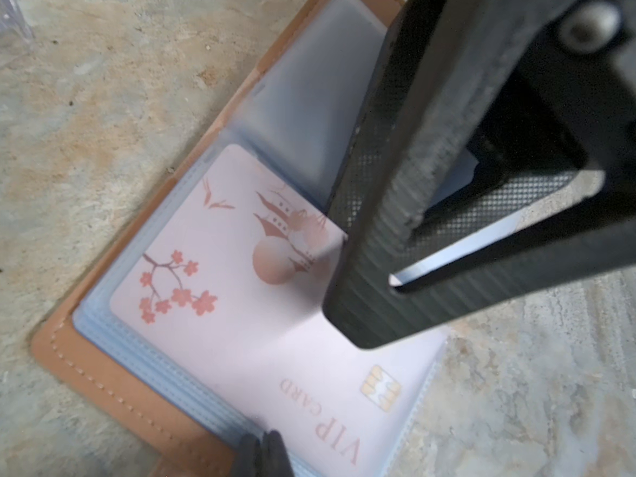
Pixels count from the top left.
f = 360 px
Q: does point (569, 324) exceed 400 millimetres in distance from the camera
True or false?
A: False
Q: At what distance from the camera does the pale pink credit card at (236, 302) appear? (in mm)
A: Roughly 98 millimetres.
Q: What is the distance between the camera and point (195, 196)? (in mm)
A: Looks like 103 millimetres.
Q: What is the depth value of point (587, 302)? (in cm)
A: Estimated at 20.2 centimetres.
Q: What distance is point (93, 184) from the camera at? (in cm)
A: 9.1 centimetres from the camera.
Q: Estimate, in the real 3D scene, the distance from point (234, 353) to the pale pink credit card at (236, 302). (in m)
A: Roughly 0.012 metres in a straight line.
